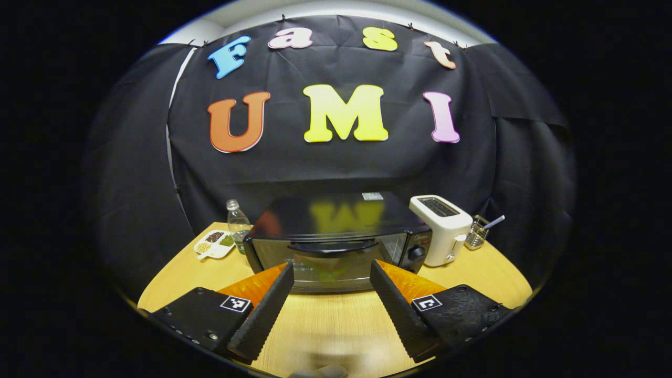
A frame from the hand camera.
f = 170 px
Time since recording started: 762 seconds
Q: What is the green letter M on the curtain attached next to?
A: The letter M is yellow, not green, and it hangs between the letters U and I.
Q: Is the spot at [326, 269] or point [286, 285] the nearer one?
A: Point [286, 285].
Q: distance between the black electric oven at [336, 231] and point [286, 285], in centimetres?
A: About 13.7 centimeters.
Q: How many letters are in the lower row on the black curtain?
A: Three letters
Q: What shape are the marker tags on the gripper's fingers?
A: The marker tags are square.
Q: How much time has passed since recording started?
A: 762 seconds have passed since recording started.
